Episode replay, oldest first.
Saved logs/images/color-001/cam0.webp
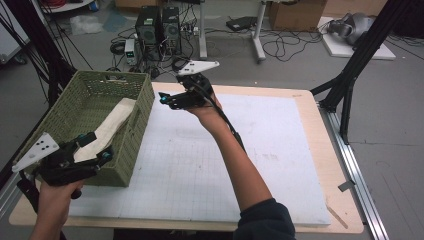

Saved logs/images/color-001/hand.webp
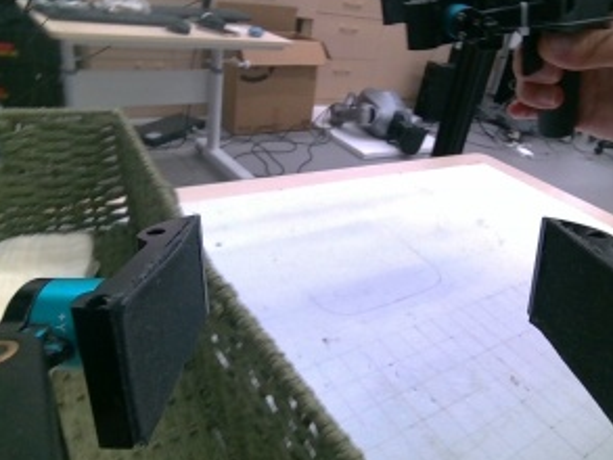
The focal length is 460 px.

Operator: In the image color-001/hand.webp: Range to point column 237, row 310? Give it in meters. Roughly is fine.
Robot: 0.2
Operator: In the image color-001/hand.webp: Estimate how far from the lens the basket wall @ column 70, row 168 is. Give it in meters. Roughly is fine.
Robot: 0.4
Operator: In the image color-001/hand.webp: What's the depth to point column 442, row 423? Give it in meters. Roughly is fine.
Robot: 0.3
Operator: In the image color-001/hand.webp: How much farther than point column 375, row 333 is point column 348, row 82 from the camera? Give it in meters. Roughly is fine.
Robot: 2.8
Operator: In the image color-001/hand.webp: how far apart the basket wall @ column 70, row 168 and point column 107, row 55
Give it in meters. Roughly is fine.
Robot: 2.1
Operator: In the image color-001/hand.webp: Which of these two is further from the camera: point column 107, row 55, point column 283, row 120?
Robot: point column 283, row 120
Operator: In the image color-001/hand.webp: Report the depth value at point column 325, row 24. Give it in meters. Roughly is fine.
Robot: 2.9
